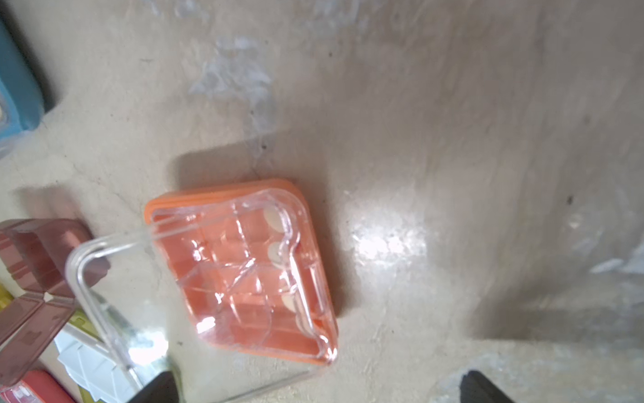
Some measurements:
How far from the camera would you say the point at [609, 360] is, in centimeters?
9.4 cm.

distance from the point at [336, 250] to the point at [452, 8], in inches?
3.0 in.

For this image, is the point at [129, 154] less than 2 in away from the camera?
No.

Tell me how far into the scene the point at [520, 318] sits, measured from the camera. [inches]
3.9 in.

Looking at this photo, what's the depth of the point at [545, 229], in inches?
3.4 in.

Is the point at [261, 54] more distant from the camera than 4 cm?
Yes.

